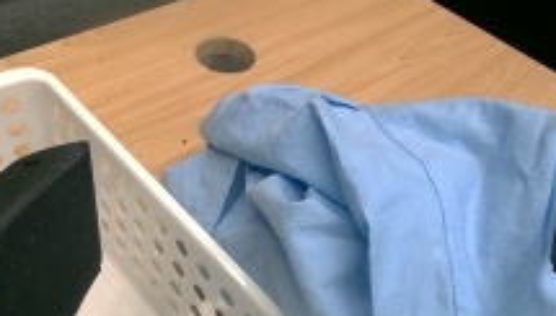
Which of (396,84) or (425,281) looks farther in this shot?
(396,84)

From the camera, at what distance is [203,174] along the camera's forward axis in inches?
11.08

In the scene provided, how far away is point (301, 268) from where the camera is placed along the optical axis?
0.196m

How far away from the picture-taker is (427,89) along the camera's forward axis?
474 mm

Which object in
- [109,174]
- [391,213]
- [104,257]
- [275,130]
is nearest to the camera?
[391,213]

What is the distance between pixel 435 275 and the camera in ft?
0.620

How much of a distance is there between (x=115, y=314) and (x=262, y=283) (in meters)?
0.103

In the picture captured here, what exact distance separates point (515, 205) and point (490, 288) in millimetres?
33

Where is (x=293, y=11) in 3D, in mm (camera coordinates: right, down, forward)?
(14, -138, 525)

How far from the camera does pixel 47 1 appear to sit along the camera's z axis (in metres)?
1.519

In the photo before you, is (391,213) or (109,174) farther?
(109,174)

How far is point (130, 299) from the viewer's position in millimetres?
294

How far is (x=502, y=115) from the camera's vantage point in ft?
0.778

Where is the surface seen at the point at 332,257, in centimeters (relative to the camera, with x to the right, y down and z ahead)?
(1.9, 3.5, 19.9)

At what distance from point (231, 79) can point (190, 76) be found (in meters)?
0.032

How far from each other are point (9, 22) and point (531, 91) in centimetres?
134.5

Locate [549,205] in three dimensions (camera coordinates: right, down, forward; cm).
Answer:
(9.5, 1.7, 19.8)

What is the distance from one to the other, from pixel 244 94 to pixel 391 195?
0.103 m

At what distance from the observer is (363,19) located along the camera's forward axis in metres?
0.535

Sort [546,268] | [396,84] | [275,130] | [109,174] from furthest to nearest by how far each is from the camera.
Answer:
[396,84], [109,174], [275,130], [546,268]

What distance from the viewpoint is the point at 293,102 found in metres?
0.250

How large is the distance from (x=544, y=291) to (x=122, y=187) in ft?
0.589

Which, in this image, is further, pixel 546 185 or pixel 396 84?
pixel 396 84
